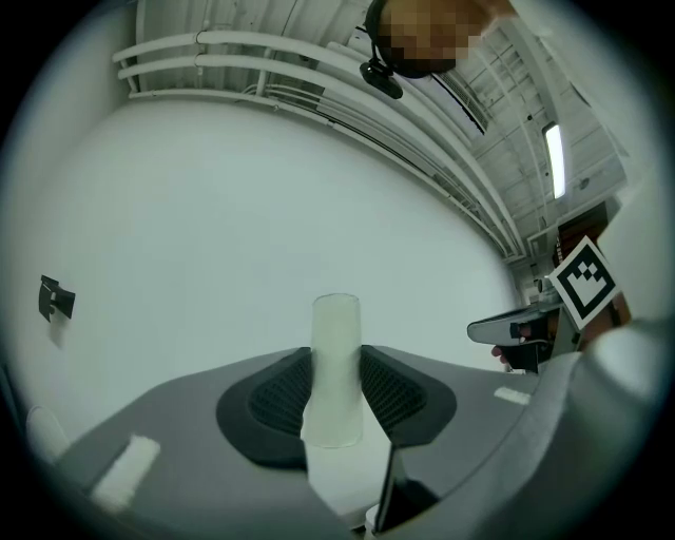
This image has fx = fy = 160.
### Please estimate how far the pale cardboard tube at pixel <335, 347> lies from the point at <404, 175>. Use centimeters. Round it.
150 cm

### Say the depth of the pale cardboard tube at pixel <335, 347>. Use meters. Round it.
0.11 m

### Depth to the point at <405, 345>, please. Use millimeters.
648 mm

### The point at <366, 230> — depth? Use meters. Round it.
0.76 m

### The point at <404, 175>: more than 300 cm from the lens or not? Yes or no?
no

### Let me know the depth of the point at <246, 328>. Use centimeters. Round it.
42 cm

